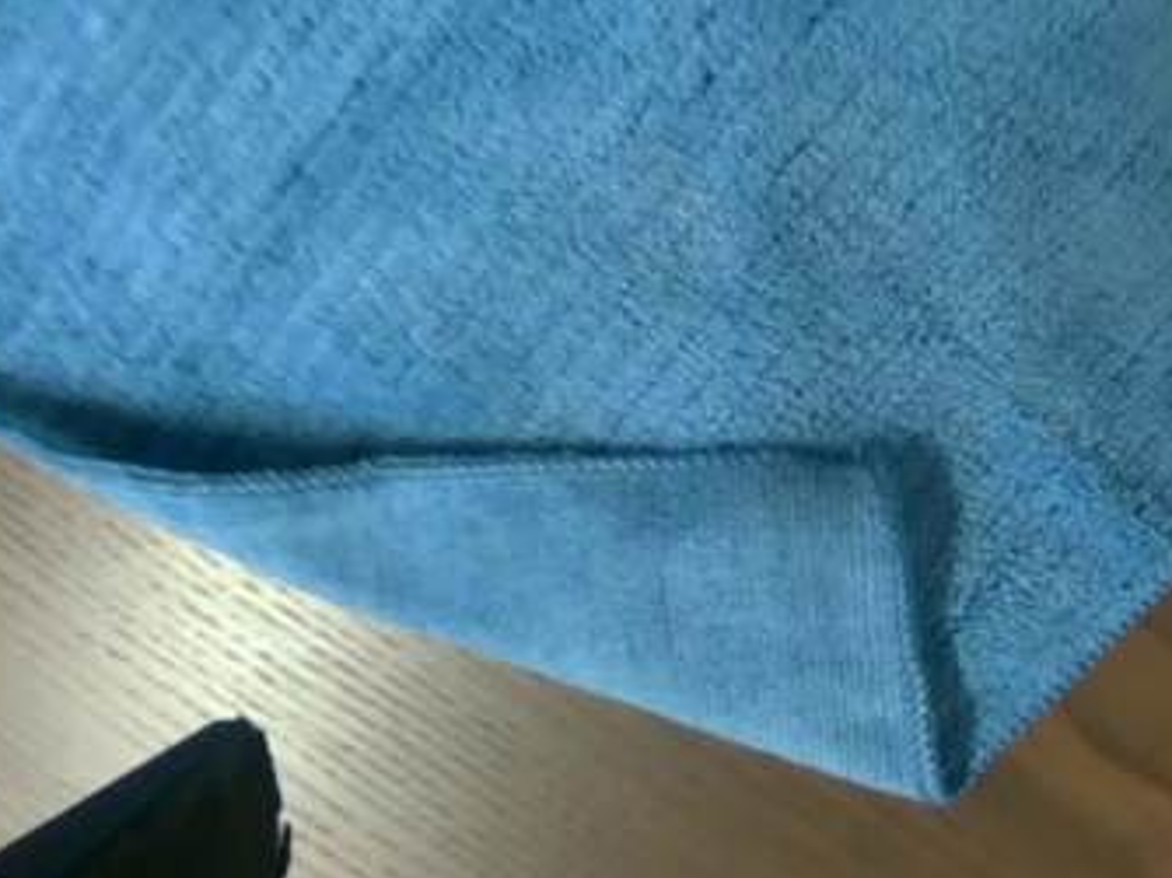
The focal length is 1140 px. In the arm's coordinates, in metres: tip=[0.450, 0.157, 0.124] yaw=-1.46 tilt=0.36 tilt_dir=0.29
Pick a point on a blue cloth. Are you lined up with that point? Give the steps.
Blue cloth: pixel (683, 204)
Spot straight below the gripper: (773, 518)
Gap right in the picture ≈ -0.018 m
Gap up in the picture ≈ 0.062 m
Picture right, in the arm's axes = (cos(yaw), sin(yaw)) = (cos(-1.46), sin(-1.46)) = (0.111, -0.994)
Picture up, in the arm's axes = (-sin(yaw), cos(yaw)) = (0.994, 0.111)
Move = gap right · picture right + gap up · picture up = -0.018 · (0.111, -0.994) + 0.062 · (0.994, 0.111) = (0.060, 0.025) m
New position = tip + move = (0.450, 0.157) + (0.060, 0.025) = (0.510, 0.182) m
Distance to move = √(0.060² + 0.025²) = 0.065 m
Lined up (within 0.02 m)? 0.065 ≥ 0.02, so no
